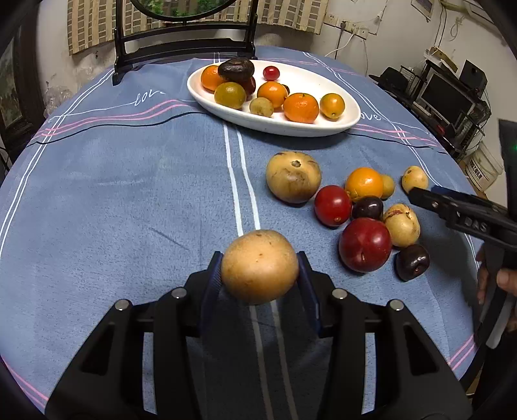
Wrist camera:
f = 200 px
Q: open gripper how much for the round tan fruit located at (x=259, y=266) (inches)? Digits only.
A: 1.7
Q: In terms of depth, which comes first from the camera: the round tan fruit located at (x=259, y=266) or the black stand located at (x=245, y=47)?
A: round tan fruit
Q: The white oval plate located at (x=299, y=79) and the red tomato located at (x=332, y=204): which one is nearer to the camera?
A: red tomato
